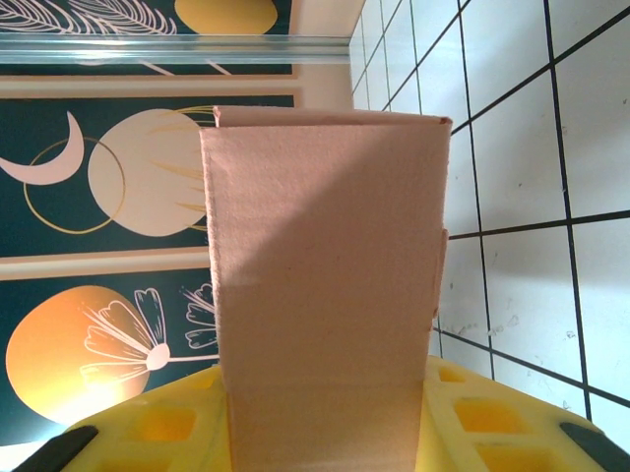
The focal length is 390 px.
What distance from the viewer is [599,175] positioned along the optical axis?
0.699 feet

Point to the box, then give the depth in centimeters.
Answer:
[325, 275], 7.0 centimeters

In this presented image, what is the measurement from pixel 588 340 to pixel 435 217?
22.1 centimetres

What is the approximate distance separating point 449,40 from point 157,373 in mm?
736

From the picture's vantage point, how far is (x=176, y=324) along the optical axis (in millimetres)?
762

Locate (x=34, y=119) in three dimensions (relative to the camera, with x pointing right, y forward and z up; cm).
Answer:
(-54.4, 74.8, 23.5)

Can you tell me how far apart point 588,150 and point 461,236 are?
0.16 meters

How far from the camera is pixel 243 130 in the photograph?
0.211ft

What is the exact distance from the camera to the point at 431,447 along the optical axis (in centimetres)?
6.5

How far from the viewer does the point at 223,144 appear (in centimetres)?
6.5

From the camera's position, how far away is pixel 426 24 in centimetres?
41.2

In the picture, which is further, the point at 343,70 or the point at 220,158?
the point at 343,70

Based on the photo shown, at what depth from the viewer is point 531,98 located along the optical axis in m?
0.26

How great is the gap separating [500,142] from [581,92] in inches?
3.13

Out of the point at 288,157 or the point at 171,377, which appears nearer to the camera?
the point at 288,157

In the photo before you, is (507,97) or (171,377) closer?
(507,97)

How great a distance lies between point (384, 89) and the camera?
0.56 metres

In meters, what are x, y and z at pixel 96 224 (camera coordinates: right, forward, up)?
(-0.425, 0.754, 0.030)
